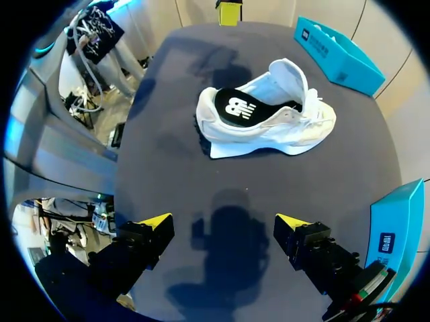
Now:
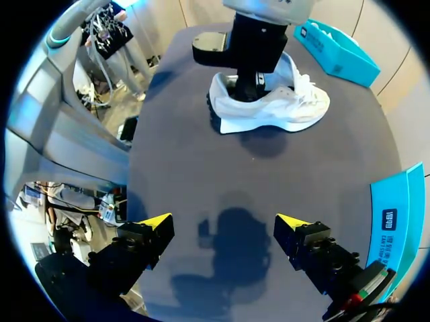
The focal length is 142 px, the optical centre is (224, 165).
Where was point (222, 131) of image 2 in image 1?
[212, 156]
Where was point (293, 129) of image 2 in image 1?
[295, 152]
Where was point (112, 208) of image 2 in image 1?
[105, 217]
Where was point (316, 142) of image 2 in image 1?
[319, 166]
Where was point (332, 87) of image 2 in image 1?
[336, 96]
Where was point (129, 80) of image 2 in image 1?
[120, 83]
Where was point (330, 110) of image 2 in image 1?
[335, 127]
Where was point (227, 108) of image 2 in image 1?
[218, 133]
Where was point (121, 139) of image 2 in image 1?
[112, 146]
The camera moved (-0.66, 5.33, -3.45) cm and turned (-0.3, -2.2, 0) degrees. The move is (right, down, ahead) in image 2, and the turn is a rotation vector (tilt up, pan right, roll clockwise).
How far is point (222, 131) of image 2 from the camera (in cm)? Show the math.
In image 1: (212, 156)
Lens distortion: small
Without the rotation = (212, 156) rotated by (0.3, 2.2, 0) degrees = (217, 155)
Disparity in y = 155 − 131 = 24 px
Pixels from centre = 155 − 165 = -10 px
Depth = (focal length × move down − pixels from centre × move ahead) / disparity = (142 × 5.33 − (-10) × (-3.45)) / 24 = (756.86 − 34.5) / 24 = 722.36 / 24 = 30.1 cm
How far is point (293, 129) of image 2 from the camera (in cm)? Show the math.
In image 1: (295, 152)
Lens distortion: too large to triangulate
Depth by eye ≈ 28.0 cm
